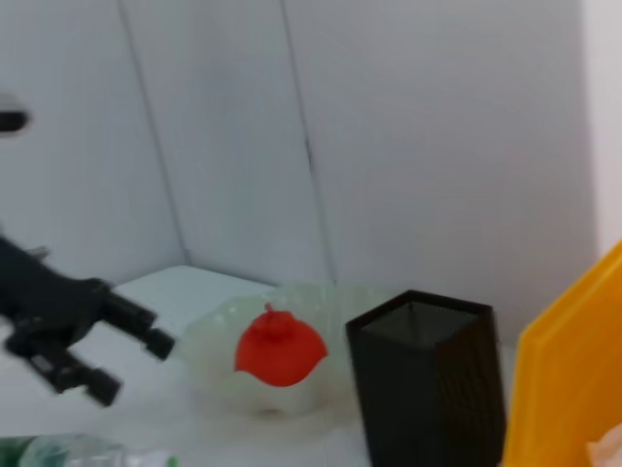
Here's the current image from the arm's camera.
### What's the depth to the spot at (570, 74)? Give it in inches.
17.4 in.

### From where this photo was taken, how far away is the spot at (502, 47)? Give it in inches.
18.6 in.

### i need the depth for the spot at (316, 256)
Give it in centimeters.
74.9 cm.

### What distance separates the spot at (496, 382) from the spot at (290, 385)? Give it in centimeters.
15.4 cm.

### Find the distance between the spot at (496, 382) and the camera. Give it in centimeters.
39.4 cm.

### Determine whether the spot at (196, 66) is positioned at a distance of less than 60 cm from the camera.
No.

